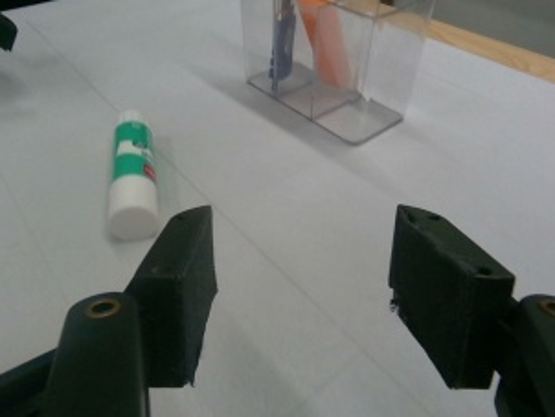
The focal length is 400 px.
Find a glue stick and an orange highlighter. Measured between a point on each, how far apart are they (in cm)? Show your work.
Glue stick: pixel (135, 223), depth ≈ 20.7 cm
Orange highlighter: pixel (324, 22), depth ≈ 23.9 cm
Offset across the image ≈ 15.8 cm
Depth offset = 23.9 - 20.7 = 3.2 cm
Total distance = √(offset across the image² + depth offset²) = √(15.8² + 3.2²) = 16.1 cm
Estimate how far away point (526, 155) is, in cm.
26.5
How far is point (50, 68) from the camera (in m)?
0.364
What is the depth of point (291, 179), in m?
0.252
